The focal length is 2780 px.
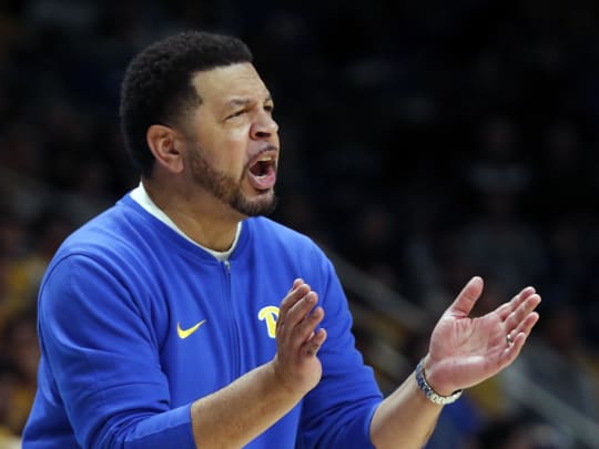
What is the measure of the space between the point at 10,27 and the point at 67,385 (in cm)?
1662

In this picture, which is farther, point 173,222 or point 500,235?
point 500,235

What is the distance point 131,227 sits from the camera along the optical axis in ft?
21.5

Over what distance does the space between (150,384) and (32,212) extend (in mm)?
12474

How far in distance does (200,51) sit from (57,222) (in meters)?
10.5

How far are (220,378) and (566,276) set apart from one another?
14.7 metres

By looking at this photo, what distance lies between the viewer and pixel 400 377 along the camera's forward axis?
17071 millimetres

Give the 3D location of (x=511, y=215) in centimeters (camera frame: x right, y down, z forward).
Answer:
(167, -7, 2179)

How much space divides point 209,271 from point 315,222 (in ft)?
44.3

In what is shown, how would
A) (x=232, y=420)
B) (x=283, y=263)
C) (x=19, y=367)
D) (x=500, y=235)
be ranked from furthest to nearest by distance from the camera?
(x=500, y=235) → (x=19, y=367) → (x=283, y=263) → (x=232, y=420)

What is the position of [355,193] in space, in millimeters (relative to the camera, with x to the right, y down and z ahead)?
(428, -237, 21262)

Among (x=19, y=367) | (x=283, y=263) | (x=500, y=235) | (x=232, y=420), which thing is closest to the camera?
(x=232, y=420)

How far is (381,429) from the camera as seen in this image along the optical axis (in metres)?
6.54

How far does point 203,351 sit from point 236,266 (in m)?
0.41

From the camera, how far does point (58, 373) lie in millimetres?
6094

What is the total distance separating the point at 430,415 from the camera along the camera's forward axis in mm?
6348

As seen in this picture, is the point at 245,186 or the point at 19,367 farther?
the point at 19,367

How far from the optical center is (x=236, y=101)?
6374 millimetres

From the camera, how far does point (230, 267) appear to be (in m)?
6.68

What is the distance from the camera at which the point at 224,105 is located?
636 cm

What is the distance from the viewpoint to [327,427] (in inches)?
269

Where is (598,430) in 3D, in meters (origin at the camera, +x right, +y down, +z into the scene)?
(1.95, 1.35, 18.13)

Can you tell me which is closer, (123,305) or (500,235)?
(123,305)
